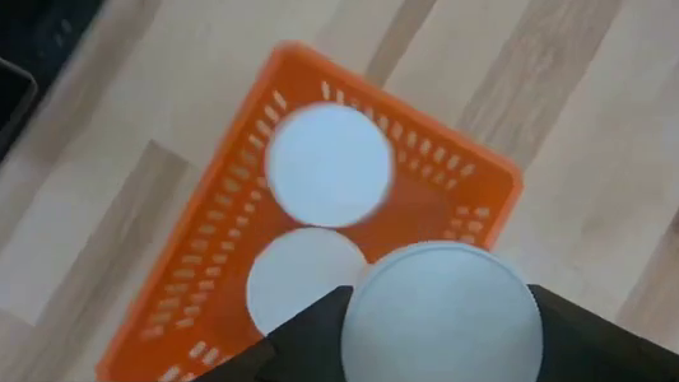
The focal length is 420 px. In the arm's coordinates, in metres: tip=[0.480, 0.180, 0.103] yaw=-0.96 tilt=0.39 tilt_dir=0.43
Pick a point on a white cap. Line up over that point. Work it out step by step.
White cap: pixel (438, 343)
Going straight down, the gripper lands at: (437, 300)
Gap right in the picture ≈ -0.002 m
Gap up in the picture ≈ -0.007 m
Picture right, in the arm's axes = (cos(yaw), sin(yaw)) = (cos(-0.96), sin(-0.96)) = (0.574, -0.819)
Picture up, in the arm's axes = (-sin(yaw), cos(yaw)) = (0.819, 0.574)
Move = gap right × picture right + gap up × picture up = -0.002 × (0.574, -0.819) + (-0.007) × (0.819, 0.574) = (-0.007, -0.002) m
Target = tip + move = (0.480, 0.180) + (-0.007, -0.002) = (0.473, 0.178) m
Distance to move = √((-0.007)² + (-0.002)²) = 0.007 m
Lined up already (within 0.02 m)? 0.007 < 0.02, so yes
